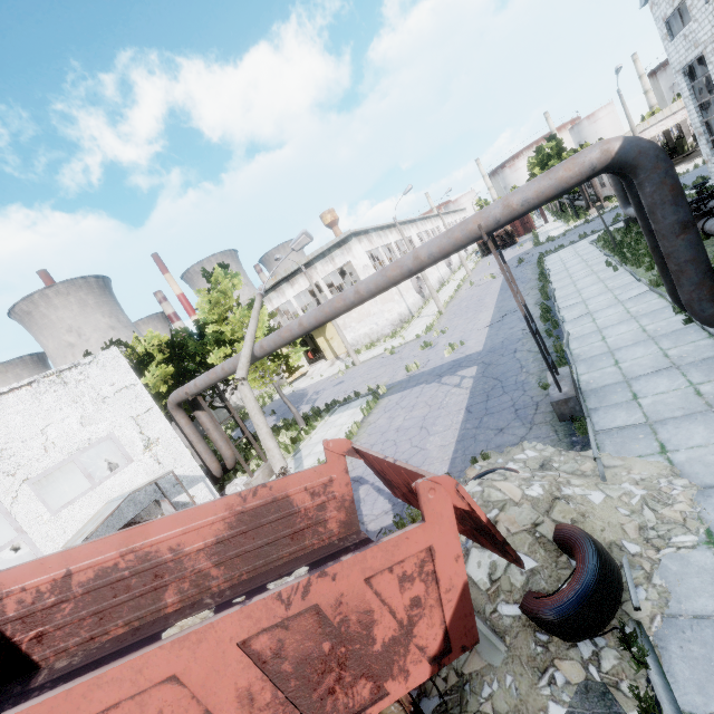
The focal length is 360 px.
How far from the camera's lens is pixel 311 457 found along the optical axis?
1544cm

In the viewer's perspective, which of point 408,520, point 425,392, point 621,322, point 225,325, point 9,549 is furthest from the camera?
point 9,549

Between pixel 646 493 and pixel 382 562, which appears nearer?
pixel 382 562

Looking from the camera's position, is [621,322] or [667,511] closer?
[667,511]

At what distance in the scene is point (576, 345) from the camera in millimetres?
12062

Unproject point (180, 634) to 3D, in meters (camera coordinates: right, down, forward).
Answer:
(-1.35, 2.11, 2.72)

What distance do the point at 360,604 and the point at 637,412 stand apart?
749 centimetres

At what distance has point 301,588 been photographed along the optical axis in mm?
3086

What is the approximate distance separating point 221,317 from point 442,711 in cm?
1667

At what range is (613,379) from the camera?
9.20 m

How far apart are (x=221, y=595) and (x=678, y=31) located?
31.9 meters

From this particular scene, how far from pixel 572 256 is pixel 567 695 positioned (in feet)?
85.9

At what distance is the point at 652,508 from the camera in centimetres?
549

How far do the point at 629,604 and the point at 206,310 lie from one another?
58.3 feet

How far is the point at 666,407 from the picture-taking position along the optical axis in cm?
736

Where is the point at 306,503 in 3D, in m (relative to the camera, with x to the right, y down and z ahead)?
(-0.88, 2.54, 6.18)

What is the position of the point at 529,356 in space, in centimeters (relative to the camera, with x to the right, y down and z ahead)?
(639, -2, 1323)

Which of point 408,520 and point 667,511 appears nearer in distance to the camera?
point 667,511

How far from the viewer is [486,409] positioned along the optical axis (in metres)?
11.2

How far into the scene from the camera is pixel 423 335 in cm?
2658

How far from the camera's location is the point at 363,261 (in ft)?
106

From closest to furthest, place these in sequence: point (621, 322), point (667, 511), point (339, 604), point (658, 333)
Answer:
point (339, 604) < point (667, 511) < point (658, 333) < point (621, 322)

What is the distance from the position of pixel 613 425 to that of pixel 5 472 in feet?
52.5
